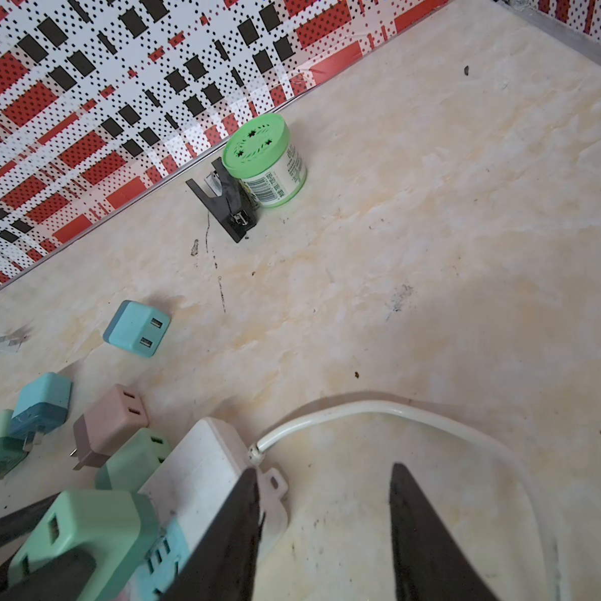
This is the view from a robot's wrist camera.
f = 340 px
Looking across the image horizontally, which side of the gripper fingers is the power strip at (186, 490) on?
left
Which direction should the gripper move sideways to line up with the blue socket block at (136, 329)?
left
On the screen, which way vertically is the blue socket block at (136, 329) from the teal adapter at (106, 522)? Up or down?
up
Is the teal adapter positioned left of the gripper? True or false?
true
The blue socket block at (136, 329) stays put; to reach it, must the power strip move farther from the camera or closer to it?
farther
